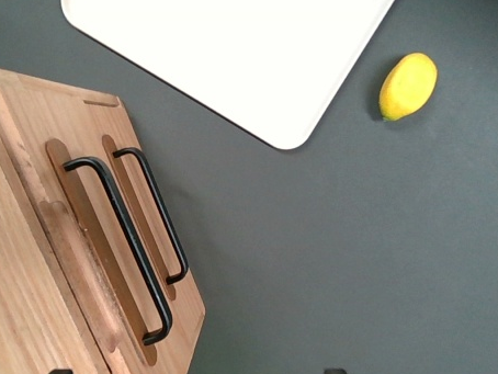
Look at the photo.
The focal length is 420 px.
1. Let me know whether the lemon near [409, 83] exceeds 4 inches in width.
[A] Yes
[B] No
B
2. What distance separates the handle near [151, 338] from the lemon near [409, 83]?
[A] 29.4 inches
[B] 16.5 inches
B
3. I'm trying to tell which is farther from the camera, the handle near [151, 338] or the lemon near [409, 83].
[A] the handle
[B] the lemon
B
